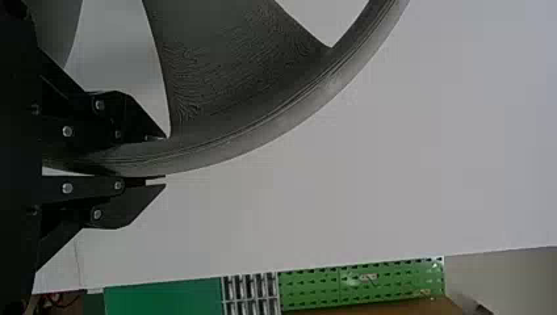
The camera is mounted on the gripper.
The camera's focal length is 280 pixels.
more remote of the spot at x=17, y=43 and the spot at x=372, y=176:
spot at x=372, y=176
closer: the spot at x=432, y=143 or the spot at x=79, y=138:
spot at x=79, y=138
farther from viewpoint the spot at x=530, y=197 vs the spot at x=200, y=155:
spot at x=530, y=197
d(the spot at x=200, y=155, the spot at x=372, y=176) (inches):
11.5
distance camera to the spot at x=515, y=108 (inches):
14.3
